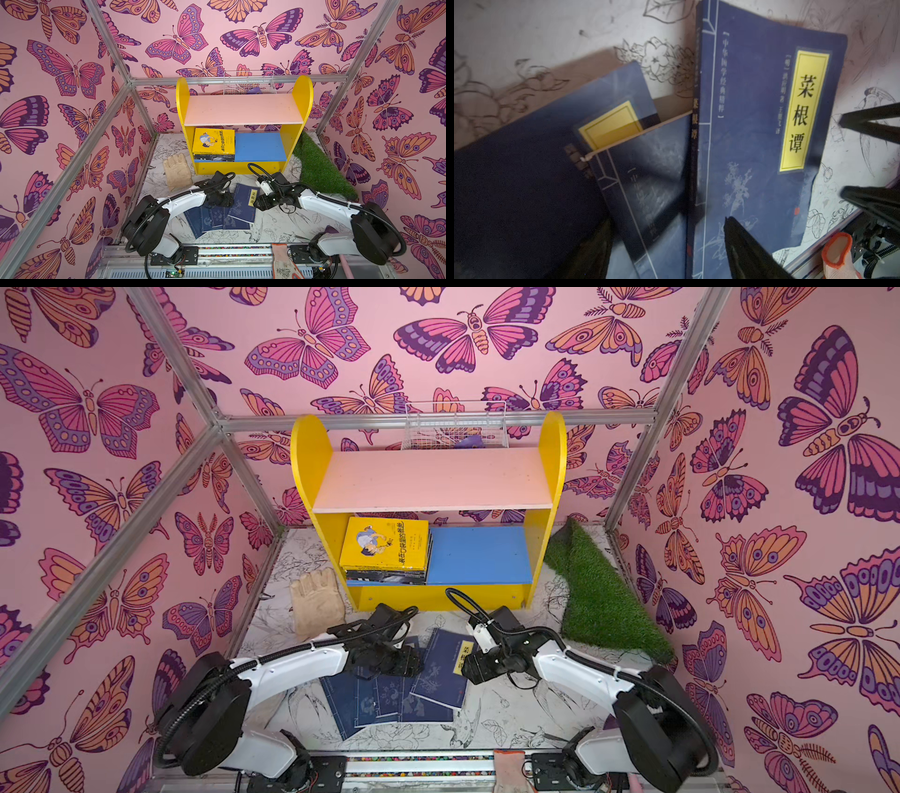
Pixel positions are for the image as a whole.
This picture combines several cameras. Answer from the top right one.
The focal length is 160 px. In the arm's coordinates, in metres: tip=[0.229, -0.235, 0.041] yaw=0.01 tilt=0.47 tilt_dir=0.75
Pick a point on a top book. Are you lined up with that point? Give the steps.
Top book: at (755, 121)
Spot straight below the gripper: (662, 219)
Error right in the image ~ 0.069 m
Error up in the image ~ 0.058 m
Image right, in the arm's axes = (cos(yaw), sin(yaw)) = (cos(0.01), sin(0.01)) = (1.000, 0.010)
Image up, in the arm's axes = (-sin(yaw), cos(yaw)) = (-0.010, 1.000)
Move = error right * image right + error up * image up = 0.069 * (1.000, 0.010) + 0.058 * (-0.010, 1.000) = (0.068, 0.059) m
Goal = tip + move = (0.229, -0.235) + (0.068, 0.059) = (0.297, -0.176) m
Length of the move = sqrt(0.068**2 + 0.059**2) = 0.090 m
Lined up (within 0.02 m)? 0.090 >= 0.02, so no
